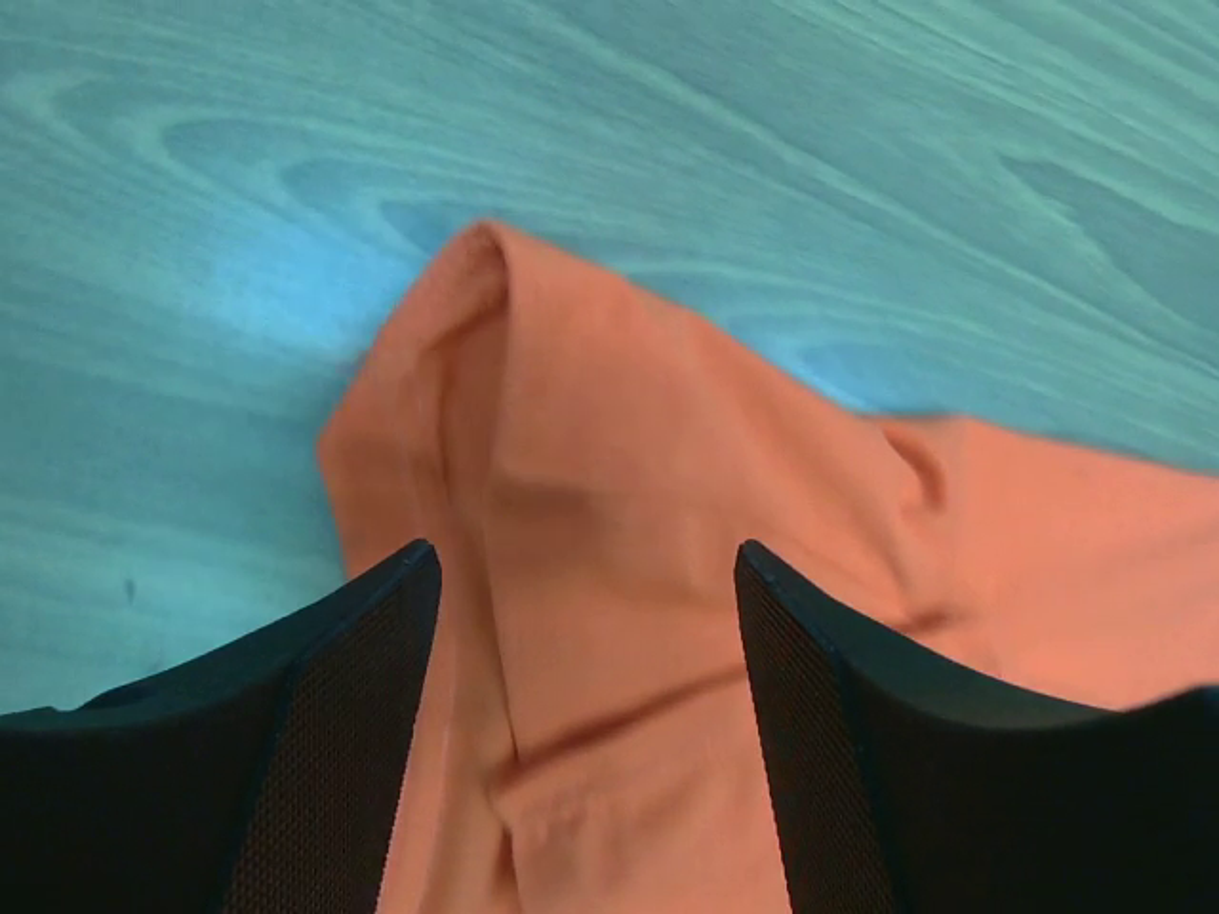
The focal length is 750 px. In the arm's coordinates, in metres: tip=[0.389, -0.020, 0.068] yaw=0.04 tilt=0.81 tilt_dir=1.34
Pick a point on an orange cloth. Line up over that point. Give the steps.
Orange cloth: at (543, 419)
Spot straight below the gripper: (542, 520)
Gap right in the image: about 0.001 m
Gap up in the image: about 0.026 m
Image right, in the arm's axes = (cos(yaw), sin(yaw)) = (cos(0.04), sin(0.04)) = (0.999, 0.040)
Image up, in the arm's axes = (-sin(yaw), cos(yaw)) = (-0.040, 0.999)
Move = gap right * image right + gap up * image up = 0.001 * (0.999, 0.040) + 0.026 * (-0.040, 0.999) = (0.000, 0.026) m
New position = tip + move = (0.389, -0.020) + (0.000, 0.026) = (0.389, 0.006) m
Length of the move = sqrt(0.000^2 + 0.026^2) = 0.026 m
Lined up before the move (within 0.02 m)? 0.026 >= 0.02, so no
